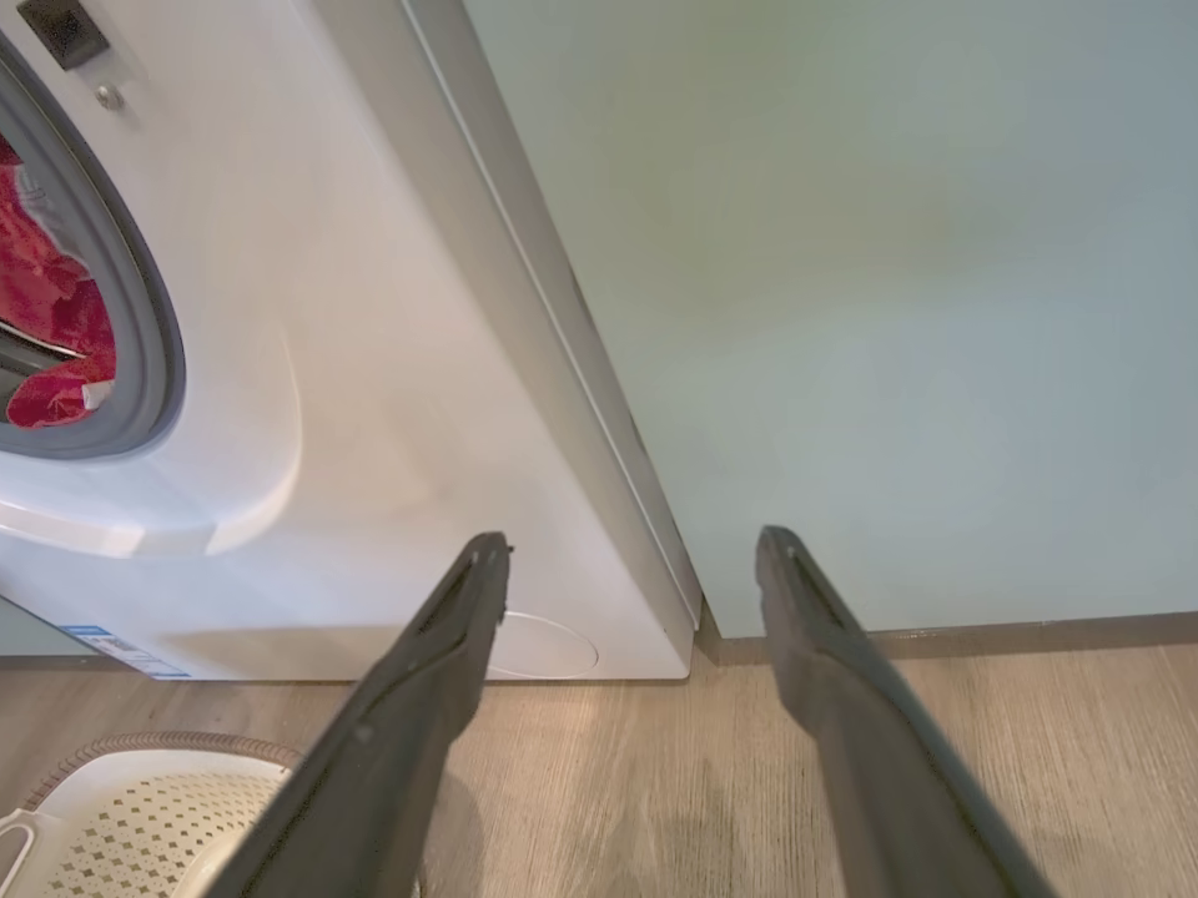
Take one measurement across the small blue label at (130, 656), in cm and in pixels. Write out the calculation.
True span ~ 12.0 cm
Opposite edges: (71, 625), (176, 680)
Span in pixels = sqrt((176 - 71)**2 + (680 - 625)**2) = 119 px
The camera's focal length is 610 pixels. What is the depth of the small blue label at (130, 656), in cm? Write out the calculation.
Depth = focal length * true span / span in pixels = 610 * 12.0 / 119 = 61.5 cm
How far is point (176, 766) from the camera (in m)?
0.432
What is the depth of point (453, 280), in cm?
21.6
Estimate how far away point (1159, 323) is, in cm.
20.4
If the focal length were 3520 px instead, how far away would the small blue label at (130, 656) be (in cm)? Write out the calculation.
Depth = focal length * true span / span in pixels = 3520 * 12.0 / 119 = 355.0 cm
